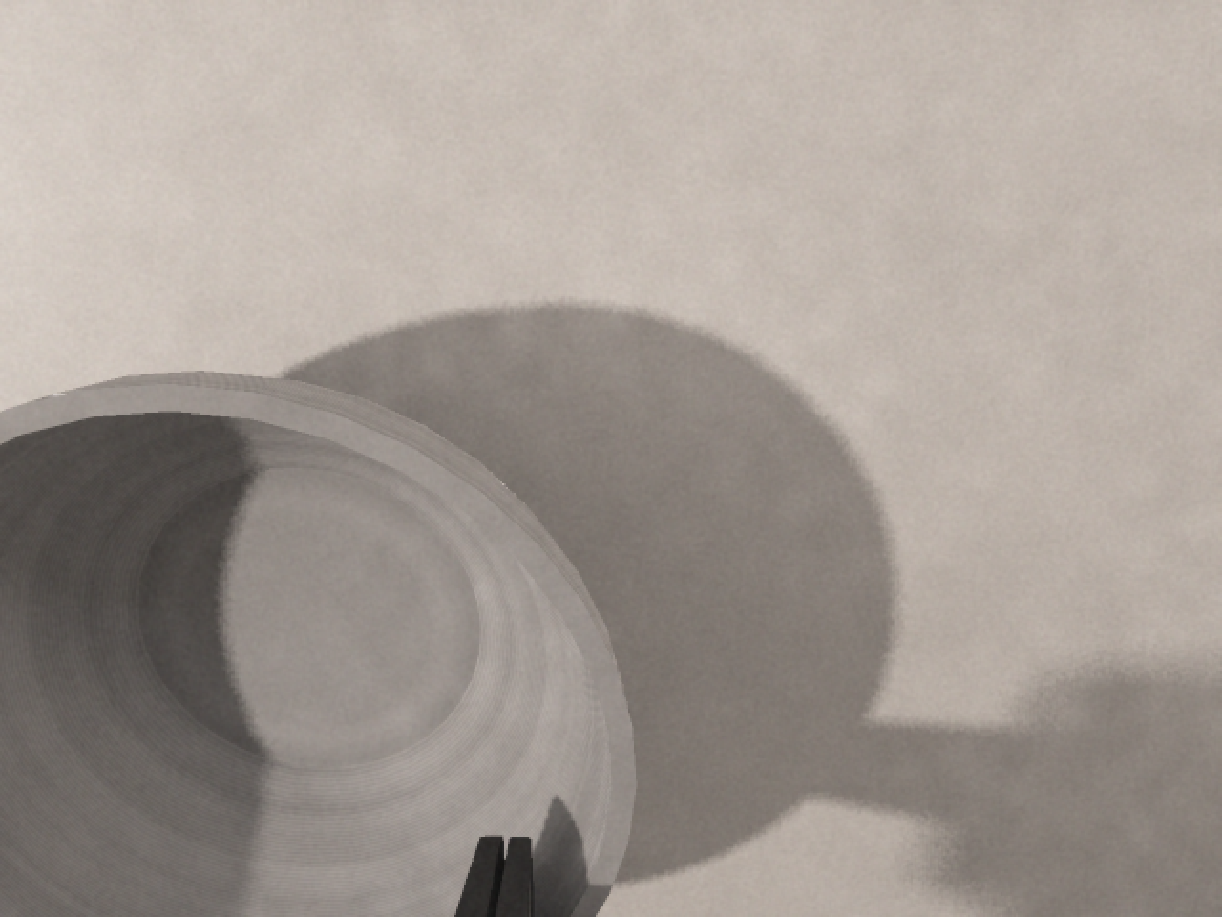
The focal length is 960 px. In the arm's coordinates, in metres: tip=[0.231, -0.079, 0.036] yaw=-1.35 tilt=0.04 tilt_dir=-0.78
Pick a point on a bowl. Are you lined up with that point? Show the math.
Bowl: at (287, 663)
Where the gripper would land: (516, 795)
Offset right in the image ≈ -0.038 m
Offset up in the image ≈ 0.015 m
Image right, in the arm's axes = (cos(yaw), sin(yaw)) = (cos(-1.35), sin(-1.35)) = (0.219, -0.976)
Image up, in the arm's axes = (-sin(yaw), cos(yaw)) = (0.976, 0.219)
Move = offset right × image right + offset up × image up = -0.038 × (0.219, -0.976) + 0.015 × (0.976, 0.219) = (0.006, 0.040) m
New position = tip + move = (0.231, -0.079) + (0.006, 0.040) = (0.237, -0.039) m
Length of the move = √(0.006² + 0.040²) = 0.040 m
Lined up (within 0.02 m)? 0.040 ≥ 0.02, so no
